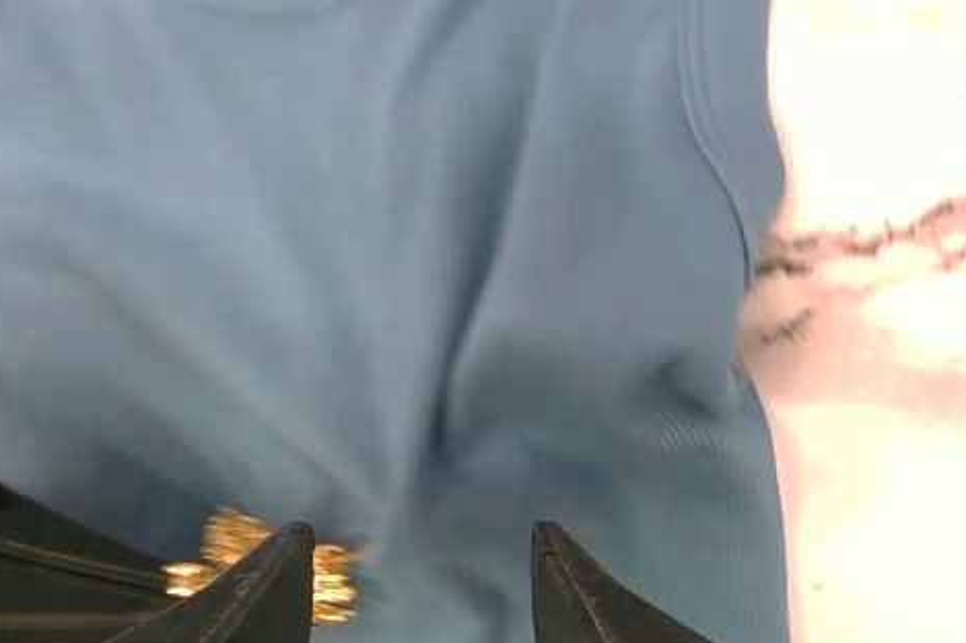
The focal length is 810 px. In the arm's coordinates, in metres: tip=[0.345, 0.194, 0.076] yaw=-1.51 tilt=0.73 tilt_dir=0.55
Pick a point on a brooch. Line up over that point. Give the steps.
Brooch: at (332, 586)
Going straight down, the gripper lands at: (518, 458)
Offset right in the picture ≈ -0.043 m
Offset up in the picture ≈ -0.033 m
Picture right, in the arm's axes = (cos(yaw), sin(yaw)) = (cos(-1.51), sin(-1.51)) = (0.061, -0.998)
Picture up, in the arm's axes = (-sin(yaw), cos(yaw)) = (0.998, 0.061)
Move = offset right × picture right + offset up × picture up = -0.043 × (0.061, -0.998) + (-0.033) × (0.998, 0.061) = (-0.036, 0.041) m
Target = tip + move = (0.345, 0.194) + (-0.036, 0.041) = (0.309, 0.235) m
Length of the move = √((-0.036)² + 0.041²) = 0.055 m
Lined up already (within 0.02 m)? 0.055 ≥ 0.02, so no
